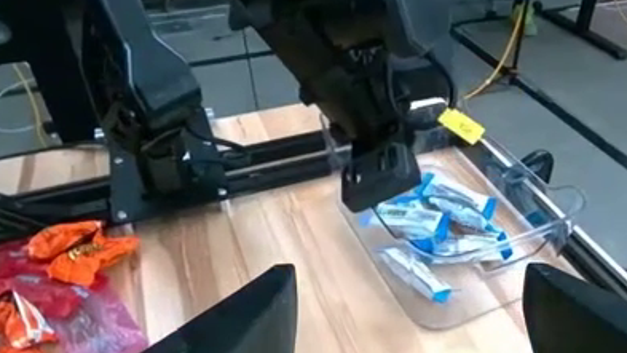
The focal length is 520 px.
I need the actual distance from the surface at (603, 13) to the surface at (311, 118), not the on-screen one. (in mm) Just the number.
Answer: 3489
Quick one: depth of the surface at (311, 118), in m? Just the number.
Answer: 0.744
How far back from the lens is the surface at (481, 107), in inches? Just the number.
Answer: 98.0
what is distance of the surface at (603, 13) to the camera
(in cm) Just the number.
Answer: 340.3
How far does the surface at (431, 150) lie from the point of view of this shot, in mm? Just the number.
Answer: 675
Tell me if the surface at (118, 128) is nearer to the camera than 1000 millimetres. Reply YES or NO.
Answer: YES
